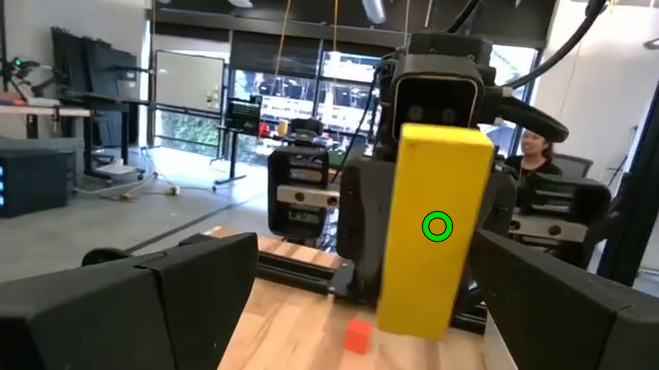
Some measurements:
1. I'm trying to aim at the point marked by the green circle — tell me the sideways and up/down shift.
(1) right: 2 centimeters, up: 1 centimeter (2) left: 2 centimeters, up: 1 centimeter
1
